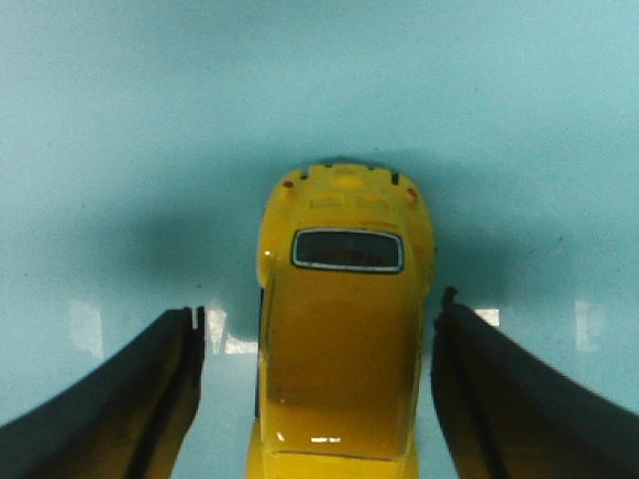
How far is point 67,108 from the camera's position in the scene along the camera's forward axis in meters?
0.164

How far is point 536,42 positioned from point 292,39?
7.1 cm

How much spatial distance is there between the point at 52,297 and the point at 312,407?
10.0 centimetres

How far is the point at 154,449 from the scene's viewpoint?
3.85 inches

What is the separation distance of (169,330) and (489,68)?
11.6cm

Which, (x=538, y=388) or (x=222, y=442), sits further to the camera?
(x=222, y=442)

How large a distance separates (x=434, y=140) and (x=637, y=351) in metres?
0.088

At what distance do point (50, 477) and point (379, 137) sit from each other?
0.124 metres

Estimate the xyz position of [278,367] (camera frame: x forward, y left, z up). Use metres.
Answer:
(0.121, 0.009, -0.028)

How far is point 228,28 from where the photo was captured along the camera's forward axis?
159 mm

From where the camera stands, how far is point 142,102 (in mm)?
163

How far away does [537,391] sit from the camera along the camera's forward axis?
8.1cm

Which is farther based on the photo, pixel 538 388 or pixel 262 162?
pixel 262 162

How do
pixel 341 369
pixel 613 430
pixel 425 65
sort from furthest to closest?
1. pixel 425 65
2. pixel 341 369
3. pixel 613 430

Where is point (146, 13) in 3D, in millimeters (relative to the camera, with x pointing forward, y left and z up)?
(160, 52, 68)

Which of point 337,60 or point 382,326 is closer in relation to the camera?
point 382,326

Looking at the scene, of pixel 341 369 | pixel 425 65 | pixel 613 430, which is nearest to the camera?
pixel 613 430

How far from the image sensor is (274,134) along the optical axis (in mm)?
163

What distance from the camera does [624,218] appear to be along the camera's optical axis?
0.161m

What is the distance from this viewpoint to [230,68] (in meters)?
0.161

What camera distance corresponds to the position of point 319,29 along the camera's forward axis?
15.8 centimetres

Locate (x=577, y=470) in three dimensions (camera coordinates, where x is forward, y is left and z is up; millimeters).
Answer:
(69, -32, -29)

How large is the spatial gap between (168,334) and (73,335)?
0.087 m
